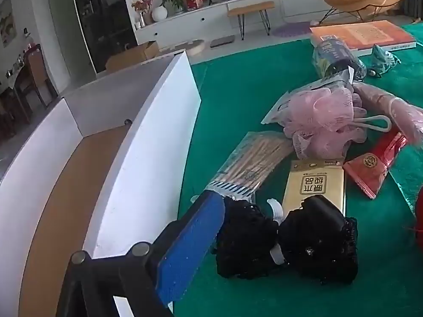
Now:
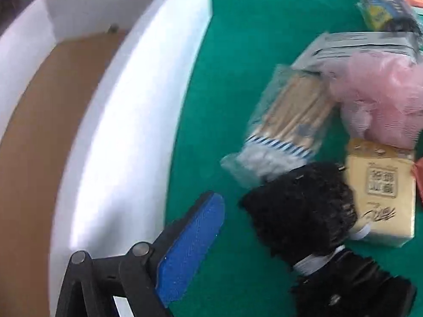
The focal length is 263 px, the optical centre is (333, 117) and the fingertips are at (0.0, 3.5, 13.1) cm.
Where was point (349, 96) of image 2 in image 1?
[294, 132]
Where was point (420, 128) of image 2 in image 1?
[347, 140]
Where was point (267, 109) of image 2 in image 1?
[230, 163]
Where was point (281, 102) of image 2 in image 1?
[243, 154]
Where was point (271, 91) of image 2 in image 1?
[238, 150]
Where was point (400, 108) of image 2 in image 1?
[328, 128]
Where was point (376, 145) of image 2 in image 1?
[311, 161]
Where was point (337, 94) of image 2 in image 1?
[288, 133]
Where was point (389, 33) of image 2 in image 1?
[330, 75]
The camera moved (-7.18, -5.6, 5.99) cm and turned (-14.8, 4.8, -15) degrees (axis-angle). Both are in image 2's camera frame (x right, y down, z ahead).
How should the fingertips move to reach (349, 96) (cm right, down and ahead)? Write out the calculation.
In image 1: (294, 132)
Lens distortion: small
With the camera's turn undone = (294, 132) rotated by (14.8, -4.8, 15) degrees = (276, 50)
Shift in x = 276 − 349 = -73 px
Pixels from centre = 276 − 333 = -57 px
Depth = (focal length × move right − pixels from centre × move ahead) ÷ shift = (263 × (-7.18) − (-57) × 5.99) ÷ (-73) = (-1888.34 − (-341.43)) ÷ (-73) = -1546.91 ÷ (-73) = 21.2 cm
Right of the camera = (x − centre x) × depth ÷ focal length = (349 − 333) × 21.2 ÷ 263 = 1.3 cm
Down from the camera = (y − centre y) × depth ÷ focal length = (96 − 117) × 21.2 ÷ 263 = -1.7 cm
Offset = (right, down, depth) − fingertips = (1.3, -1.7, 21.2) − (0.0, 3.5, 13.1) = (1.3, -5.2, 8.1) cm
Would the fingertips close on that exact spot? no
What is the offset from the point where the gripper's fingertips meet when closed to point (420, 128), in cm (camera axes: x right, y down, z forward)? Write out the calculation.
In image 1: (347, 140)
Lens distortion: small
With the camera's turn undone = (347, 140) rotated by (14.8, -4.8, 15) degrees = (328, 72)
Shift in x = 328 − 420 = -92 px
Pixels from centre = 328 − 333 = -5 px
Depth = (focal length × move right − pixels from centre × move ahead) ÷ shift = (263 × (-7.18) − (-5) × 5.99) ÷ (-92) = (-1888.34 − (-29.95)) ÷ (-92) = -1858.39 ÷ (-92) = 20.2 cm
Right of the camera ≈ 6.9 cm
Down from the camera ≈ 0.9 cm
Offset = (right, down, depth) − fingertips = (6.9, 0.9, 20.2) − (0.0, 3.5, 13.1) = (6.9, -2.6, 7.1) cm
Would the fingertips close on that exact spot? no
